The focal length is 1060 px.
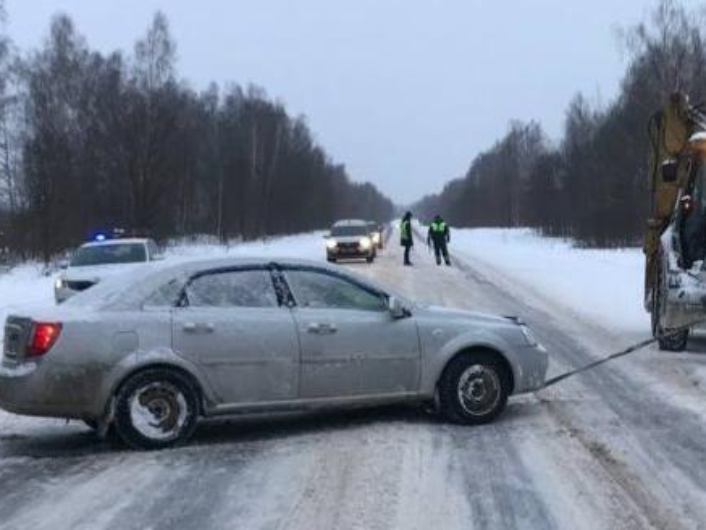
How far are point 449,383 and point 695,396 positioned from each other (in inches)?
113

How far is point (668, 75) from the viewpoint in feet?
147

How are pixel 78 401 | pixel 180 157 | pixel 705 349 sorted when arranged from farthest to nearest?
pixel 180 157 > pixel 705 349 > pixel 78 401

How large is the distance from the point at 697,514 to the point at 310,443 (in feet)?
10.5

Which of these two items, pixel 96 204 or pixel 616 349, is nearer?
pixel 616 349

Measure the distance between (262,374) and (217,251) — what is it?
51023 mm

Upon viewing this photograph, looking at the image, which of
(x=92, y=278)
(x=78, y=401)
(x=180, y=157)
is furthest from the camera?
(x=180, y=157)

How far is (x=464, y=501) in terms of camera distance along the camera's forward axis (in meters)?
6.33

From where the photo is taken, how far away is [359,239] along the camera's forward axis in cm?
3934

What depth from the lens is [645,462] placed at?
23.9 feet

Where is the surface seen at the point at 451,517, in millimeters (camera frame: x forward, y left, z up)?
(5978, -560, -1436)

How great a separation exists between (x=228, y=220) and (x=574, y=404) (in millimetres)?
71527

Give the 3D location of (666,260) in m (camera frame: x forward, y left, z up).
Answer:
(13.09, -3.96, 0.05)

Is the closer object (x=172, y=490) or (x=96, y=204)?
(x=172, y=490)

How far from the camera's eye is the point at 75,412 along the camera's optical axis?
309 inches

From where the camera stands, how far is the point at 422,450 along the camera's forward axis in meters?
7.78

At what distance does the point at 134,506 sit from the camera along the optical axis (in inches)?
253

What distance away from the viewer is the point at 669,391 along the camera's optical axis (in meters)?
10.3

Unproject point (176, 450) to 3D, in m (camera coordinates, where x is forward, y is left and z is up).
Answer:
(8.01, 1.30, -1.38)

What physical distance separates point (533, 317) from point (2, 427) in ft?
35.3

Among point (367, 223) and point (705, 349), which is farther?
point (367, 223)

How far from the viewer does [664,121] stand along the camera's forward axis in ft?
51.2

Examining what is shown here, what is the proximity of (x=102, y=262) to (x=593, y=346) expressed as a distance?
411 inches
